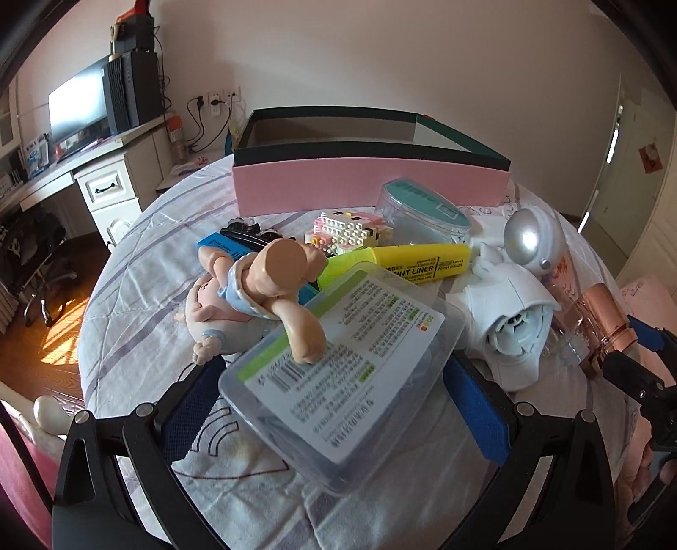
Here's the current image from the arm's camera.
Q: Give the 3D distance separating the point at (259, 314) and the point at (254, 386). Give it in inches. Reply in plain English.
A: Just about 0.9 in.
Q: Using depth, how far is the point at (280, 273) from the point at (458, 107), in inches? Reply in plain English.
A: 65.4 in
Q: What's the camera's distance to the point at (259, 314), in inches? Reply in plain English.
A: The depth is 3.3 in.
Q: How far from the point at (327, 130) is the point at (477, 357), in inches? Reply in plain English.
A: About 14.8 in apart.
